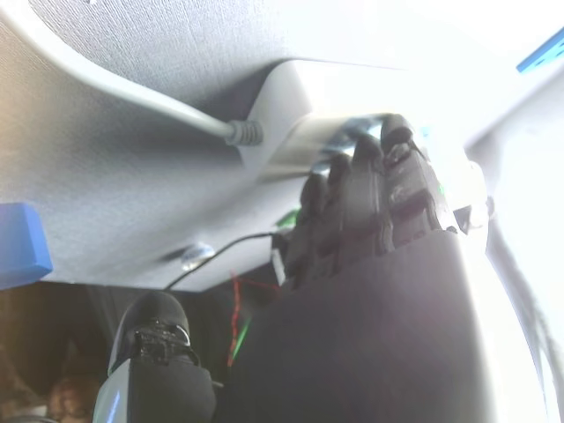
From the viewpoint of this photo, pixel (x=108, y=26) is 9.1 centimetres away.
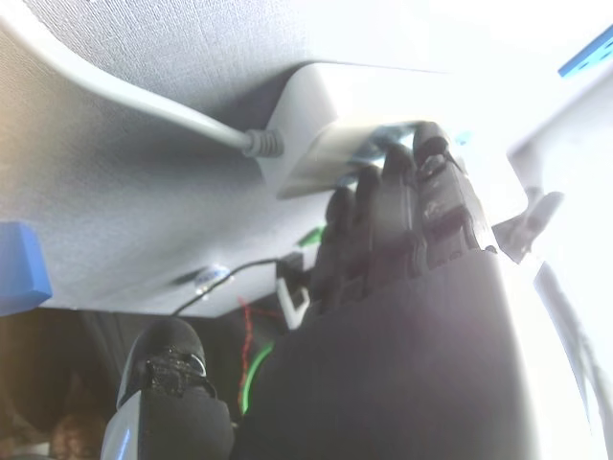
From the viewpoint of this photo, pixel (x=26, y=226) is 15.2 centimetres away.
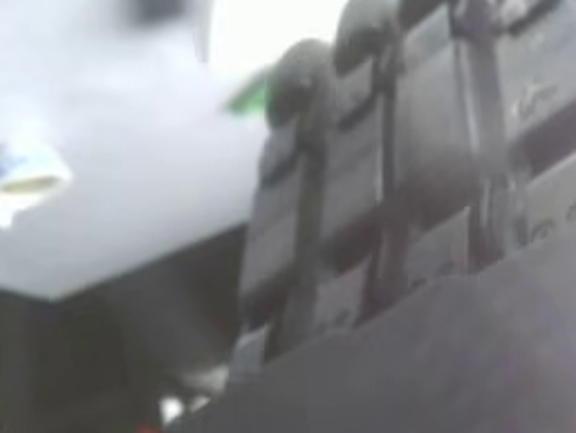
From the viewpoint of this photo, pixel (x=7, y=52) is 28.1 centimetres away.
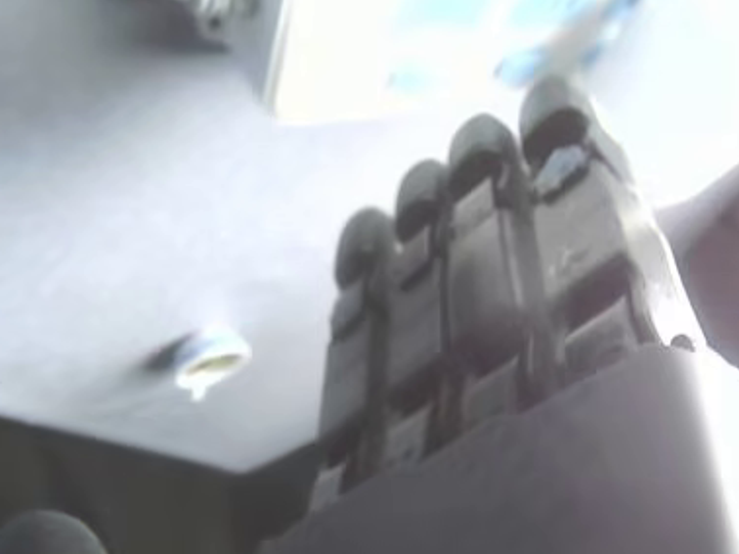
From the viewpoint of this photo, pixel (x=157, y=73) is 21.4 centimetres away.
